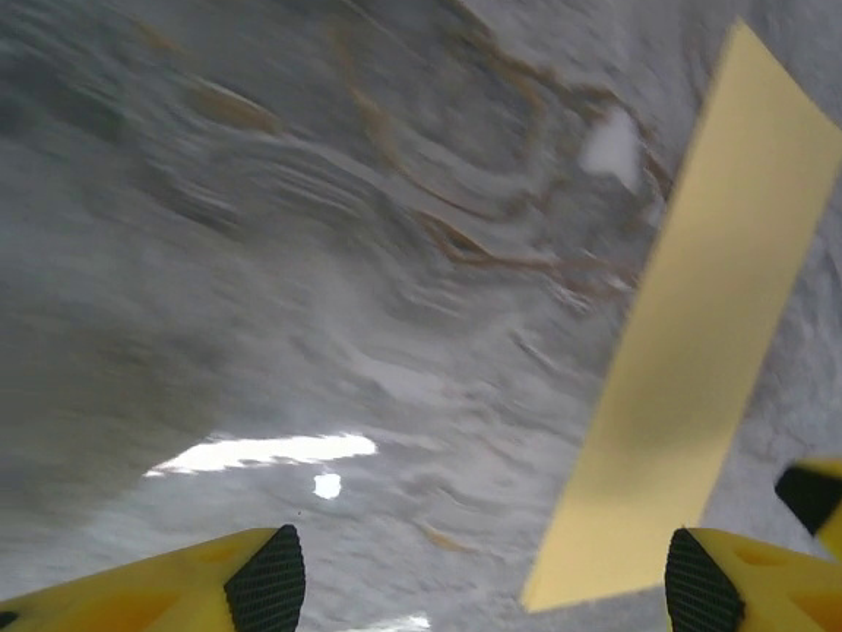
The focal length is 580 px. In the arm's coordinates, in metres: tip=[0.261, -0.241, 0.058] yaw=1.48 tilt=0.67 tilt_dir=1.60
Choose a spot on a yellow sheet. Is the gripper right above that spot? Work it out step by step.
Yellow sheet: at (765, 158)
Going straight down, the gripper lands at: (353, 439)
Gap right in the picture ≈ 0.153 m
Gap up in the picture ≈ 0.053 m
Picture right, in the arm's axes = (cos(yaw), sin(yaw)) = (cos(1.48), sin(1.48)) = (0.091, 0.996)
Picture up, in the arm's axes = (-sin(yaw), cos(yaw)) = (-0.996, 0.091)
Move = gap right × picture right + gap up × picture up = 0.153 × (0.091, 0.996) + 0.053 × (-0.996, 0.091) = (-0.039, 0.157) m
Target = tip + move = (0.261, -0.241) + (-0.039, 0.157) = (0.222, -0.084) m
Distance to move = √((-0.039)² + 0.157²) = 0.162 m
Lined up (within 0.02 m)? 0.162 ≥ 0.02, so no
